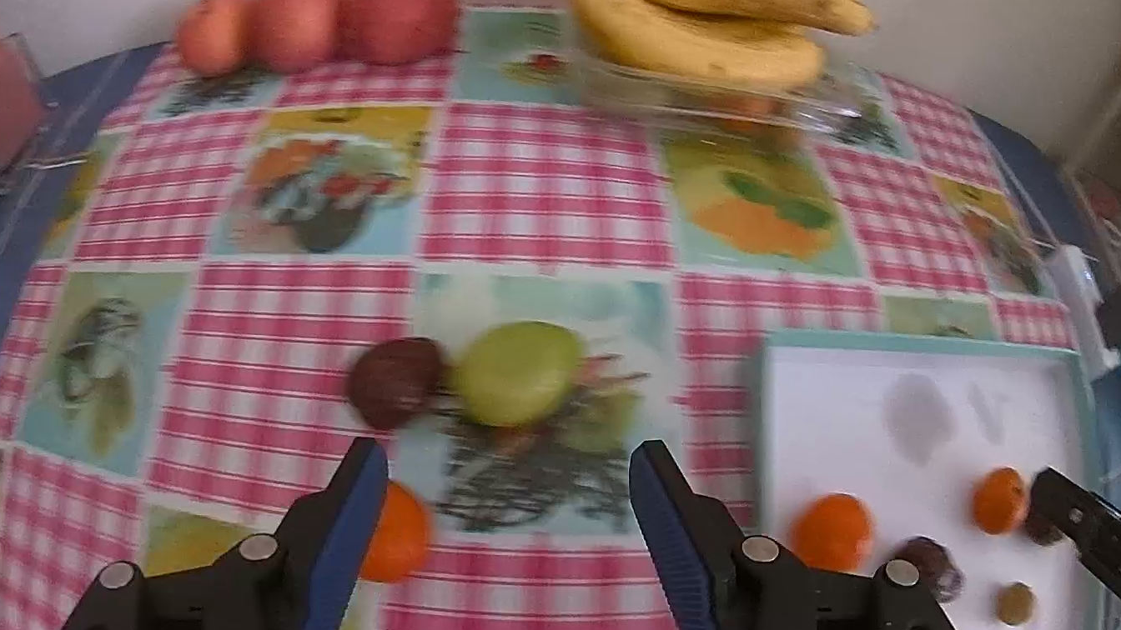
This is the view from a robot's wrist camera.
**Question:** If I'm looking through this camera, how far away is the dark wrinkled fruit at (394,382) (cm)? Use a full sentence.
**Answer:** From where the picture was taken, the dark wrinkled fruit at (394,382) is about 17.8 cm away.

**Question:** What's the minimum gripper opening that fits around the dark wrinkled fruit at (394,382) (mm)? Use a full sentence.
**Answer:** The dark wrinkled fruit at (394,382) measures 38 mm across.

